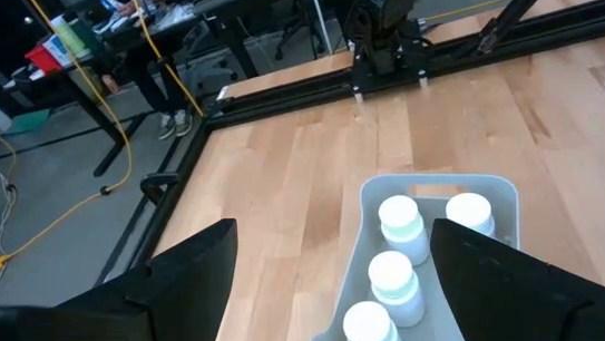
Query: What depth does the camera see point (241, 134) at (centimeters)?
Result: 68.6 centimeters
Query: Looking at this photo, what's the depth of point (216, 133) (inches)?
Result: 28.5 inches
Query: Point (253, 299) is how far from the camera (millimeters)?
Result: 416 millimeters
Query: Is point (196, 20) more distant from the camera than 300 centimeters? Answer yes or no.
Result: no
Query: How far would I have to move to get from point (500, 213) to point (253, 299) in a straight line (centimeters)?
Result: 27.6 centimeters
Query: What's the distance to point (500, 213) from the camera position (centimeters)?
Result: 31.4 centimeters
